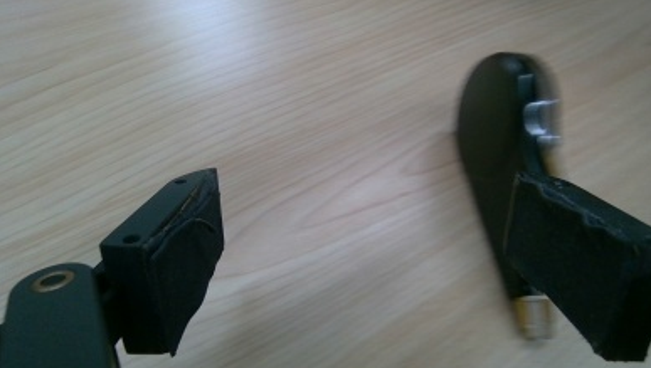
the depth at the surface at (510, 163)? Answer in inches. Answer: Estimated at 4.8 inches.
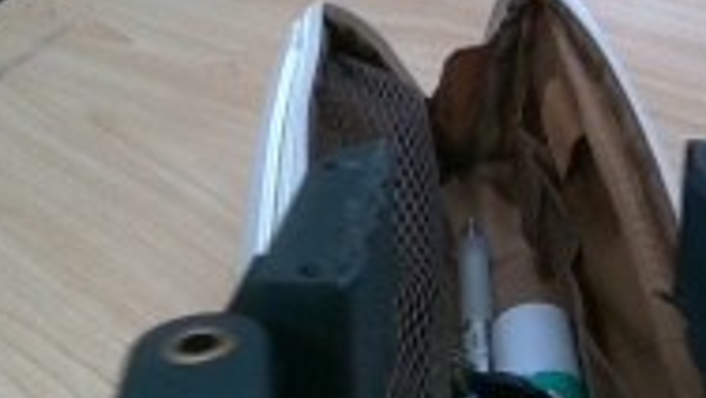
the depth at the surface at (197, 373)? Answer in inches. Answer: Estimated at 2.7 inches.
